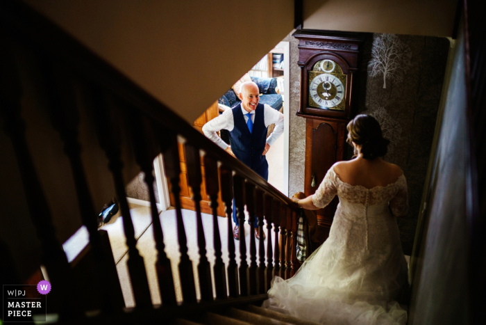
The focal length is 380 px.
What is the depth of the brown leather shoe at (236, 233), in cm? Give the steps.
Opposite edges: (235, 225), (236, 239)
Real size parallel to the image plane ~ 16.0 cm
Apparent size = sqrt((236 - 235)**2 + (239 - 225)**2) = 14 px
Depth = focal length * real size / apparent size = 380 * 16.0 / 14 = 434.3 cm
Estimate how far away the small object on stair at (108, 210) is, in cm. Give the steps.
Opposite edges: (117, 201), (97, 223)
Real size parallel to the image plane ~ 35.0 cm
Apparent size = sqrt((117 - 97)**2 + (223 - 201)**2) = 30 px
Depth = focal length * real size / apparent size = 380 * 35.0 / 30 = 443.3 cm
